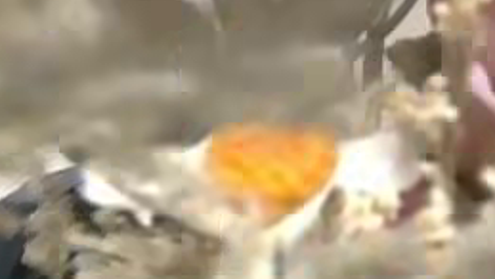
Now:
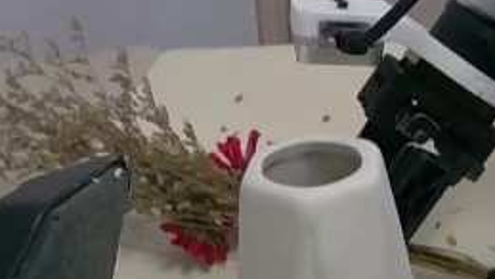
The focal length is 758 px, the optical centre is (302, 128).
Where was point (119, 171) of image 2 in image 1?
on the gripper
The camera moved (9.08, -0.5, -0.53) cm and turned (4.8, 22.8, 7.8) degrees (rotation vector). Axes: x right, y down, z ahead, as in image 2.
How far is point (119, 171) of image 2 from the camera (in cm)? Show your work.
Match in image 1: it moves with the camera, so can't triangulate
Estimated depth ≈ 9.7 cm
